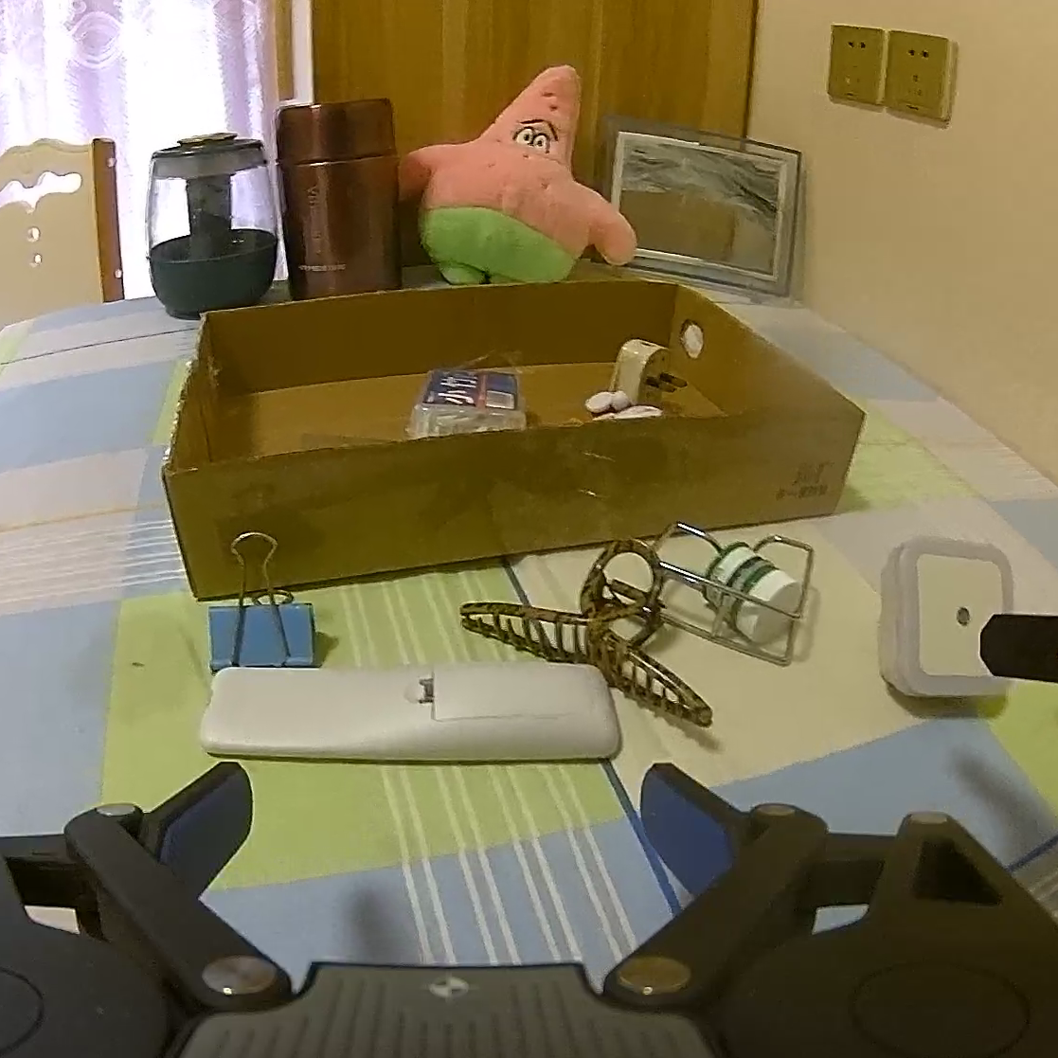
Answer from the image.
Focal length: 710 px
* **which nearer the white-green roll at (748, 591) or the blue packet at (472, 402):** The white-green roll.
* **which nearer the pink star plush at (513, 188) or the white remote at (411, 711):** The white remote.
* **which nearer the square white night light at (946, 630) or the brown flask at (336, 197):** The square white night light.
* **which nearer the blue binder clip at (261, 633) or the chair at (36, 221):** The blue binder clip.
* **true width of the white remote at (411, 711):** 1.3 inches.
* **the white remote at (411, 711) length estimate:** 5.8 inches.
